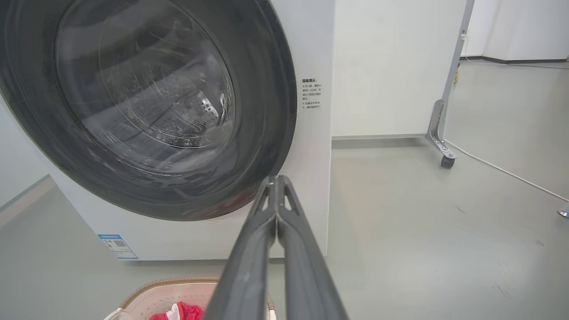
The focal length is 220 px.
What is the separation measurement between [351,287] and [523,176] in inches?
35.15

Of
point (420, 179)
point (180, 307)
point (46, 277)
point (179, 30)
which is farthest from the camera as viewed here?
point (420, 179)

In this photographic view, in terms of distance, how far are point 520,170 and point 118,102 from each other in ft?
4.580

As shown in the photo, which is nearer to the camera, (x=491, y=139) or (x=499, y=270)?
(x=499, y=270)

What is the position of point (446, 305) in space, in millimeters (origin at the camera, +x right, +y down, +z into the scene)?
(379, 301, 497)

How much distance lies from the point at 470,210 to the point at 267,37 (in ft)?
2.833

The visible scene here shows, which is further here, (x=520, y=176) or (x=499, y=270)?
(x=520, y=176)

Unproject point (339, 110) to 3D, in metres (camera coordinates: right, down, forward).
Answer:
(0.260, -0.319, 1.035)

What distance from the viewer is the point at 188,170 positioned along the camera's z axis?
17.36 inches

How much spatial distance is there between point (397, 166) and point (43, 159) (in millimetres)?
1180

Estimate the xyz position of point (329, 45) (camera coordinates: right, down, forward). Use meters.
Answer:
(0.066, -0.193, 0.318)

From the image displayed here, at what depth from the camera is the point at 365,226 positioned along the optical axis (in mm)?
736

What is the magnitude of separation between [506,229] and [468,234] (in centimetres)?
12.6

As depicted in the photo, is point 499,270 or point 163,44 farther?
point 499,270

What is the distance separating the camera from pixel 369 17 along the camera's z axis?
81.9 cm

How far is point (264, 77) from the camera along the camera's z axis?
31.0 centimetres

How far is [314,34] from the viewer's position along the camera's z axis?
0.311 m

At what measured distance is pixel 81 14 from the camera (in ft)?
0.986

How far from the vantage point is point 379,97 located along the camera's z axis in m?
0.979

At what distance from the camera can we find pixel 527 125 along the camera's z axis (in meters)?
1.227

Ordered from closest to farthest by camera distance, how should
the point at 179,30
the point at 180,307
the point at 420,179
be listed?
the point at 179,30 → the point at 180,307 → the point at 420,179

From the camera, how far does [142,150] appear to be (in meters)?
0.441

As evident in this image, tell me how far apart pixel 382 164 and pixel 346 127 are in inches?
9.89
